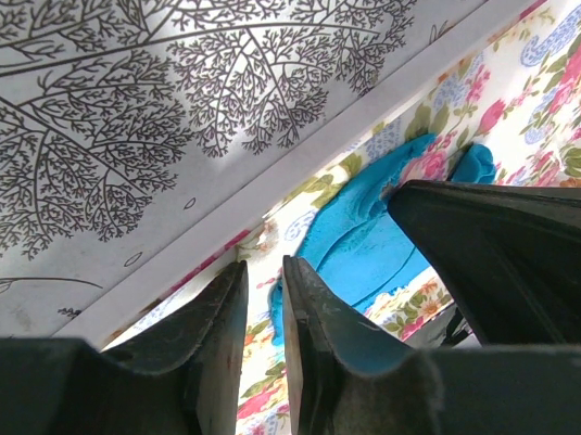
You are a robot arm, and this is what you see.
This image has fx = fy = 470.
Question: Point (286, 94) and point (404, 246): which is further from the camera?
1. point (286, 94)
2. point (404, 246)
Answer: 2

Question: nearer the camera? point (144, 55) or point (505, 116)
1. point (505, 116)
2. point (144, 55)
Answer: 2

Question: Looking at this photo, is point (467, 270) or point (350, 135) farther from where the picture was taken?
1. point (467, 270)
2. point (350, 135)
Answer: 1

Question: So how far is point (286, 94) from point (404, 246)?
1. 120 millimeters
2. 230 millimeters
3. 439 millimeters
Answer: 1

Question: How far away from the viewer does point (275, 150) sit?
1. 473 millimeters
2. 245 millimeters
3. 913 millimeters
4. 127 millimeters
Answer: 4

